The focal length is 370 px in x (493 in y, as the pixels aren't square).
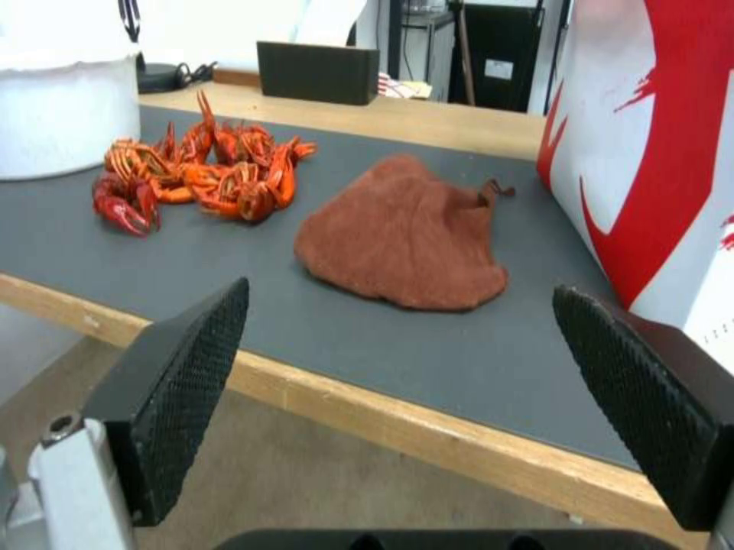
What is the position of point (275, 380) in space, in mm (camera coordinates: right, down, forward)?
(-57, 46, 226)

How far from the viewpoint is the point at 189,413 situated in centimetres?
8.5

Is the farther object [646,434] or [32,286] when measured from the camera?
[32,286]

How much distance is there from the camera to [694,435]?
0.07m

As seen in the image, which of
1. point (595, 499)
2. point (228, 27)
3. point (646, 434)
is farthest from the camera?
point (228, 27)

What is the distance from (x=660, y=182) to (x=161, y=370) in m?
0.28

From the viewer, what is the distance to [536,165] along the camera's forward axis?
47.7 cm

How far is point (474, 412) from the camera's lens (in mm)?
207

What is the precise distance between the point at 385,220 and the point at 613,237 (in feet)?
0.56

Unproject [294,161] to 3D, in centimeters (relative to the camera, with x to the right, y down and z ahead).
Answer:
(-9.0, -10.7, 44.7)

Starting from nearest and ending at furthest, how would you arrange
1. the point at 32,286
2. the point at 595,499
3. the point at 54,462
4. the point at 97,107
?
the point at 54,462
the point at 595,499
the point at 32,286
the point at 97,107

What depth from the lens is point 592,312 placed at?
103 millimetres

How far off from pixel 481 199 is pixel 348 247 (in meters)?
0.17

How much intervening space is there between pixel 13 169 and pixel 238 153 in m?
0.24

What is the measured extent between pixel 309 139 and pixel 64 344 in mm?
1314

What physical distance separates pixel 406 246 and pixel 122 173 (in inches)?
11.49

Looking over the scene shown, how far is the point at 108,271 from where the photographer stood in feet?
0.95

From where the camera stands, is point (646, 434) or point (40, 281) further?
point (40, 281)

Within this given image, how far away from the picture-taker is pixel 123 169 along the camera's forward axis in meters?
0.36

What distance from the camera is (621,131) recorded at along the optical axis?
10.67 inches

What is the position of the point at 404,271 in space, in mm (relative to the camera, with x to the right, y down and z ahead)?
(25, -4, 262)

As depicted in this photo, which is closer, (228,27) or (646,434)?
(646,434)

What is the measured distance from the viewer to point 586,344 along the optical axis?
107 millimetres
